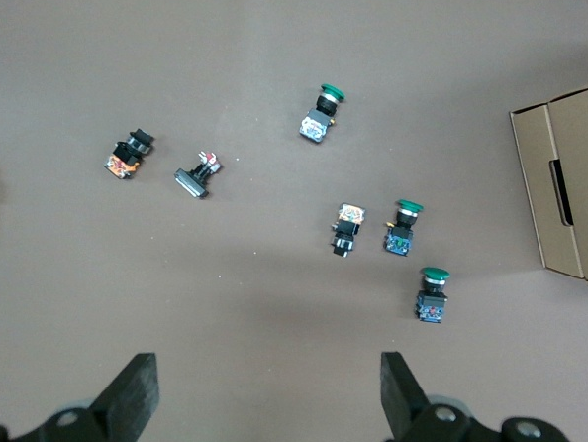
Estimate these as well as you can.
* **the point at <568, 430> depth from viewpoint:** 594 millimetres.
* **measured depth of the point at <577, 399>:** 590 millimetres.
* **the point at <424, 202> range from camera:** 574 millimetres.
